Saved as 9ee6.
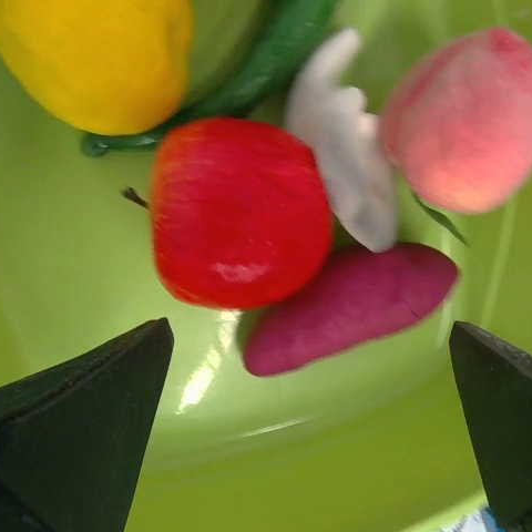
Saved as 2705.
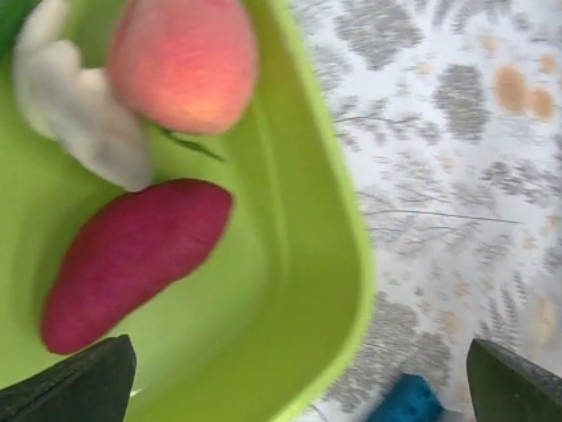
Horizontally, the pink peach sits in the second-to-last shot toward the right.
